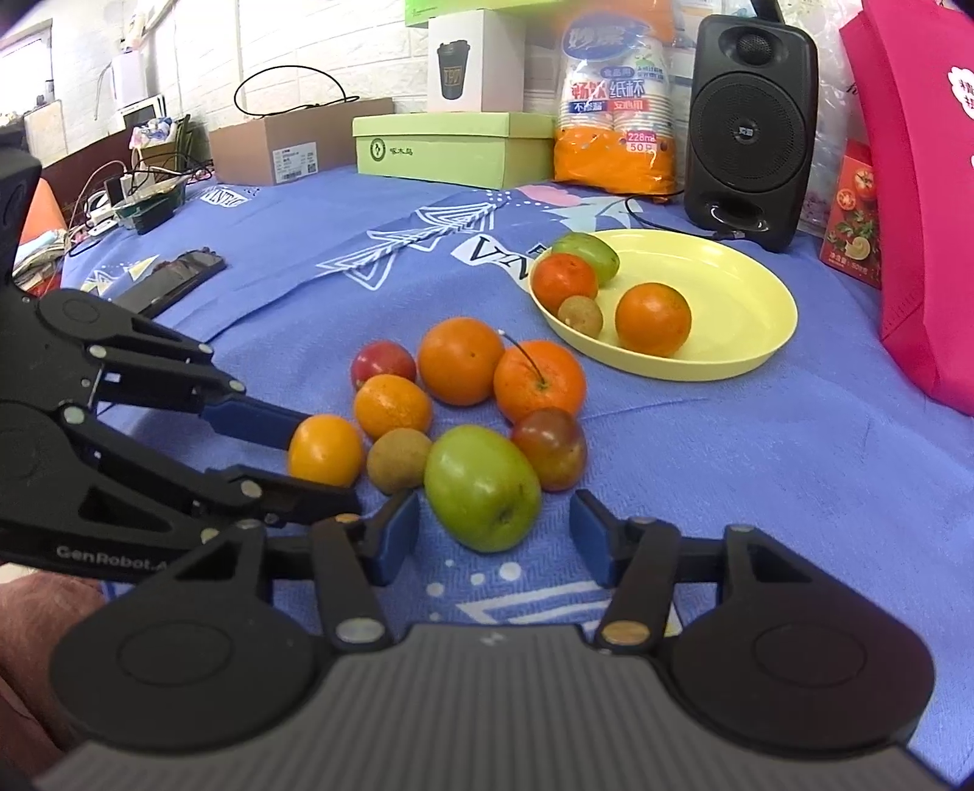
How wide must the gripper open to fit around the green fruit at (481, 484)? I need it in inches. 1.6
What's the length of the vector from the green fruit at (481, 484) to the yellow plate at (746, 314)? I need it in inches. 9.5
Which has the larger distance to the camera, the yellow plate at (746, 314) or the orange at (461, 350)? yellow plate
